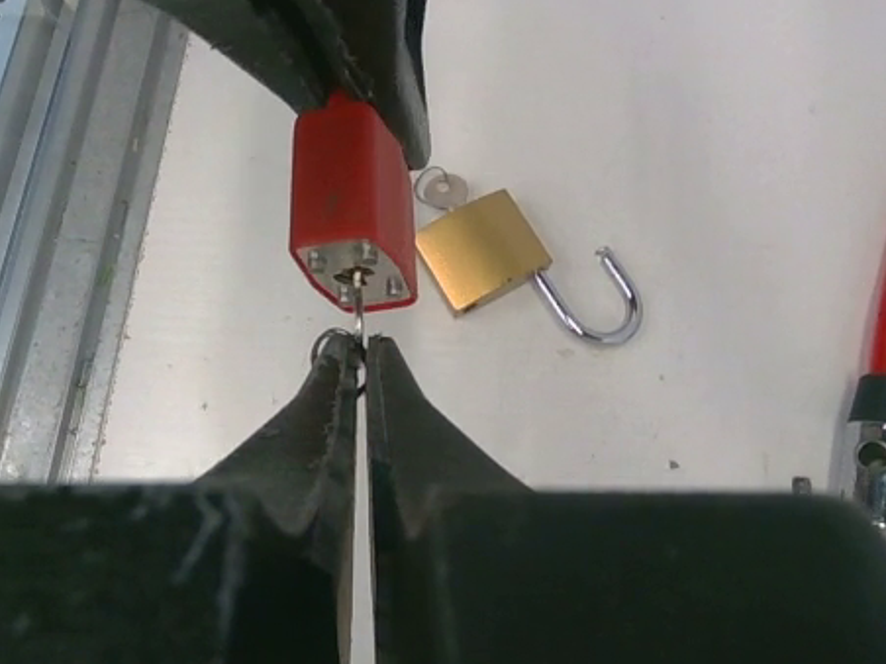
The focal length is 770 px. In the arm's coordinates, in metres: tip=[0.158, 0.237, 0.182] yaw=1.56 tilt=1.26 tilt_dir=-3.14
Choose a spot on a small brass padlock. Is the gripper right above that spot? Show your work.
Small brass padlock: at (483, 249)
Going straight down, the gripper lands at: (381, 465)
Offset right in the image: about 0.043 m
Offset up in the image: about 0.087 m
Image right, in the arm's axes = (cos(yaw), sin(yaw)) = (cos(1.56), sin(1.56)) = (0.011, 1.000)
Image up, in the arm's axes = (-sin(yaw), cos(yaw)) = (-1.000, 0.011)
Move = offset right * image right + offset up * image up = 0.043 * (0.011, 1.000) + 0.087 * (-1.000, 0.011) = (-0.087, 0.044) m
Target = tip + move = (0.158, 0.237) + (-0.087, 0.044) = (0.071, 0.281) m
Distance to move = sqrt((-0.087)^2 + 0.044^2) = 0.097 m
Lined up (within 0.02 m)? 0.097 >= 0.02, so no
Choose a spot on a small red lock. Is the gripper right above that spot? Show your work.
Small red lock: at (349, 175)
Going straight down, the gripper lands at: (381, 465)
Offset right in the image: about -0.002 m
Offset up in the image: about 0.029 m
Image right, in the arm's axes = (cos(yaw), sin(yaw)) = (cos(1.56), sin(1.56)) = (0.011, 1.000)
Image up, in the arm's axes = (-sin(yaw), cos(yaw)) = (-1.000, 0.011)
Move = offset right * image right + offset up * image up = -0.002 * (0.011, 1.000) + 0.029 * (-1.000, 0.011) = (-0.029, -0.002) m
Target = tip + move = (0.158, 0.237) + (-0.029, -0.002) = (0.129, 0.235) m
Distance to move = sqrt((-0.029)^2 + (-0.002)^2) = 0.029 m
Lined up (within 0.02 m)? 0.029 >= 0.02, so no
